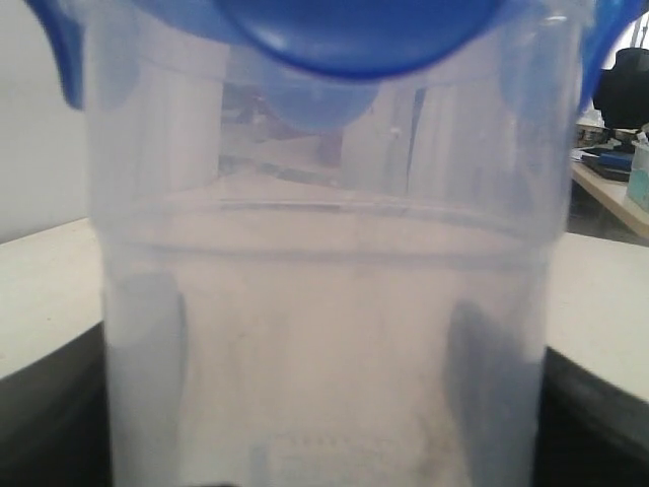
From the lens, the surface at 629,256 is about 55.5 cm away.
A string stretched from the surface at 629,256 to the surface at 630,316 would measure 18.2 cm.
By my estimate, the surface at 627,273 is 49.9 cm from the camera.
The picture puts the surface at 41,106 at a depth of 45.0 cm.
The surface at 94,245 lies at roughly 44.0 cm from the camera.
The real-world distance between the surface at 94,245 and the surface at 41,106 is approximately 13.4 cm.
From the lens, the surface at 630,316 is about 40.3 cm away.
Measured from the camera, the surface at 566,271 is 49.1 cm away.
